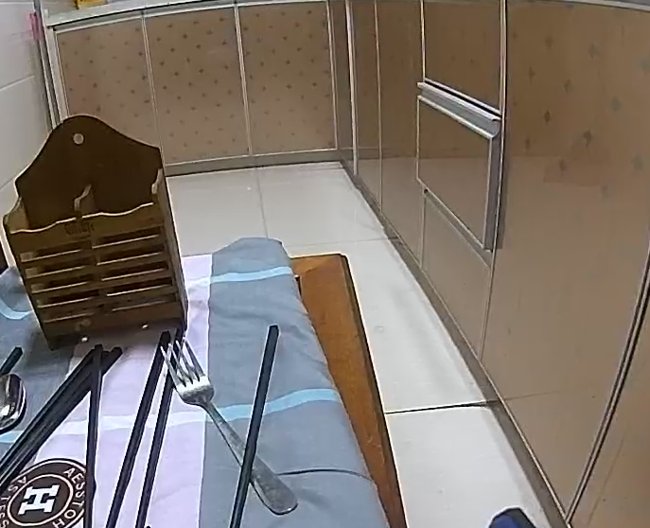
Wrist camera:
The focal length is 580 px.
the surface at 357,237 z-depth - 1.78 m.
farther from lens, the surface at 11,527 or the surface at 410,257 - The surface at 410,257.
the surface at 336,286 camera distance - 0.59 m.
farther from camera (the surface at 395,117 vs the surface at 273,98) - The surface at 273,98.
